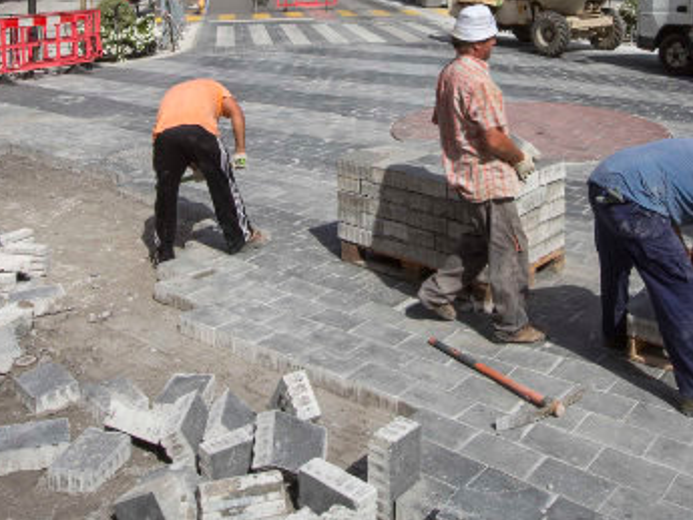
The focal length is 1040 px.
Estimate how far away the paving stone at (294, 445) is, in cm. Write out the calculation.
Edges: (253, 441), (327, 441)
True span ~ 31.9 cm
Span in pixels = 327 - 253 = 74 px
Distance from the camera = focal length * true span / span in pixels = 1040 * 31.9 / 74 = 448.3 cm
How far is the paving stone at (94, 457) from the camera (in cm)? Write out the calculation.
Edges: (59, 492), (121, 432)
True span ~ 38.4 cm
Span in pixels = sqrt((121 - 59)**2 + (492 - 432)**2) = 86 px
Distance from the camera = focal length * true span / span in pixels = 1040 * 38.4 / 86 = 464.4 cm
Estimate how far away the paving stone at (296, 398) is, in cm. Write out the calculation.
Edges: (299, 369), (299, 419)
True span ~ 24.0 cm
Span in pixels = 419 - 369 = 50 px
Distance from the camera = focal length * true span / span in pixels = 1040 * 24.0 / 50 = 499.2 cm
